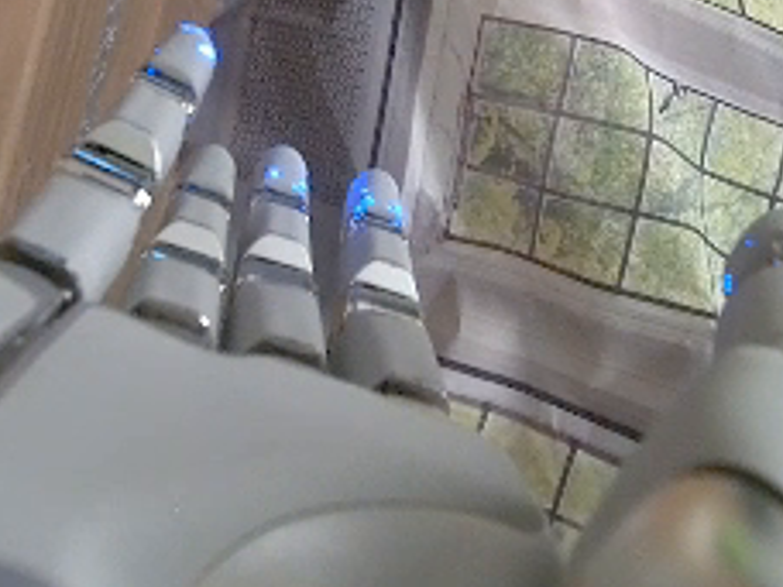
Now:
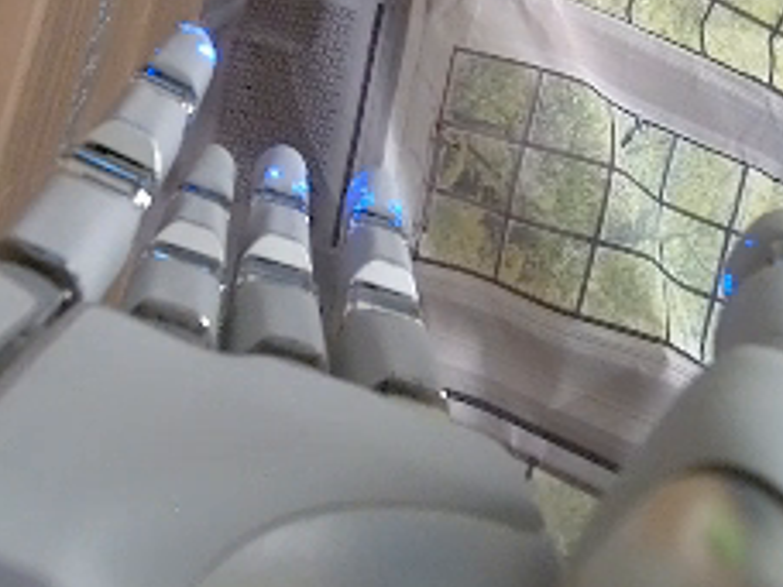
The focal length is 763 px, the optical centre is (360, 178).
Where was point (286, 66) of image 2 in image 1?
[307, 43]
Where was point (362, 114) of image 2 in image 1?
[387, 91]
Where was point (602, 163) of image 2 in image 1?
[641, 131]
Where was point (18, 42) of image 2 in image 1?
[34, 6]
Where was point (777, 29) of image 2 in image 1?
out of view
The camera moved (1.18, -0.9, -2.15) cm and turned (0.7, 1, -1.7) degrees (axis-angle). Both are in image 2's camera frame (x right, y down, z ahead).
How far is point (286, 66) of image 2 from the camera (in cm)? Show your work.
In image 1: (307, 43)
Lens distortion: small, but non-square pixels can throw off triangulation
Estimated depth ~ 62.3 cm
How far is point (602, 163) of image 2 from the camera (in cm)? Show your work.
In image 1: (641, 131)
Lens distortion: small
With the camera's turn undone = (641, 131) rotated by (-0.7, -1, 1.7) degrees = (627, 149)
Shift in x = 627 - 602 = 25 px
Pixels from centre = 627 - 360 = 267 px
Depth = (focal length * move right - pixels from centre * move ahead) / shift = (763 * 1.18 - 267 * (-2.15)) / 25 = (900.34 - (-574.05)) / 25 = 1474.39 / 25 = 59.0 cm
